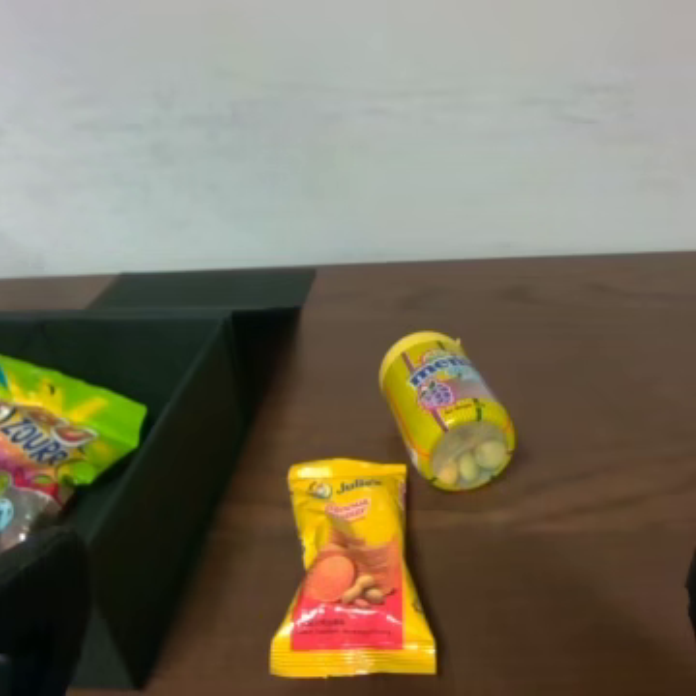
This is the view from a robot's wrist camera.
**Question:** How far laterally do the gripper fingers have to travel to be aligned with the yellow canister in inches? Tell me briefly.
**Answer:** Just about 1.4in right.

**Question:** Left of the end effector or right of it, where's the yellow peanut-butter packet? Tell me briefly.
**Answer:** Left, as far as I can tell.

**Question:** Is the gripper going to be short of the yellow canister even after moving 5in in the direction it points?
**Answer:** Yep

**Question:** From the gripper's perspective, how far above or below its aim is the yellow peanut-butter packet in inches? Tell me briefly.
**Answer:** Target offset 5.3in down.

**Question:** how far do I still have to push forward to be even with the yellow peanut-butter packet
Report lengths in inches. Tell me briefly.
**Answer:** The yellow peanut-butter packet: 4.2in.

